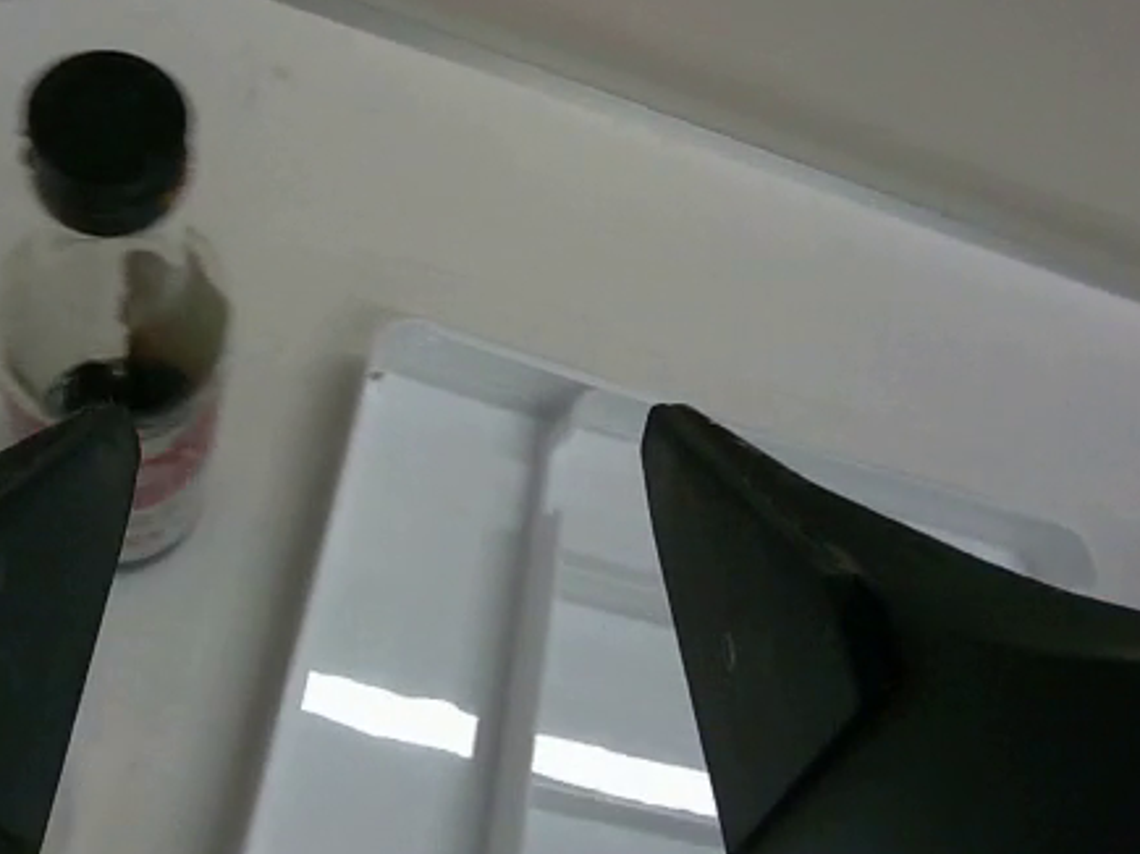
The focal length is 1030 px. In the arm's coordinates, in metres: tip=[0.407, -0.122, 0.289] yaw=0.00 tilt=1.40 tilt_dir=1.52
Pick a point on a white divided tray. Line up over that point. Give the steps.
White divided tray: at (486, 766)
Where the gripper would land: (201, 710)
Error right in the picture ≈ 0.110 m
Error up in the picture ≈ -0.017 m
Picture right, in the arm's axes = (cos(yaw), sin(yaw)) = (cos(0.00), sin(0.00)) = (1.000, 0.000)
Picture up, in the arm's axes = (-sin(yaw), cos(yaw)) = (0.000, 1.000)
Move = error right * picture right + error up * picture up = 0.110 * (1.000, 0.000) + (-0.017) * (0.000, 1.000) = (0.110, -0.017) m
New position = tip + move = (0.407, -0.122) + (0.110, -0.017) = (0.517, -0.139) m
Distance to move = sqrt(0.110^2 + (-0.017)^2) = 0.111 m
Lined up already (within 0.02 m)? 0.111 >= 0.02, so no
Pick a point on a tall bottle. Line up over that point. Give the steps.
Tall bottle: at (108, 307)
Where the gripper would land: (201, 710)
Error right in the picture ≈ -0.046 m
Error up in the picture ≈ 0.061 m
Picture right, in the arm's axes = (cos(yaw), sin(yaw)) = (cos(0.00), sin(0.00)) = (1.000, 0.000)
Picture up, in the arm's axes = (-sin(yaw), cos(yaw)) = (0.000, 1.000)
Move = error right * picture right + error up * picture up = -0.046 * (1.000, 0.000) + 0.061 * (0.000, 1.000) = (-0.046, 0.061) m
New position = tip + move = (0.407, -0.122) + (-0.046, 0.061) = (0.361, -0.061) m
Distance to move = sqrt((-0.046)^2 + 0.061^2) = 0.076 m
Lined up already (within 0.02 m)? 0.076 >= 0.02, so no
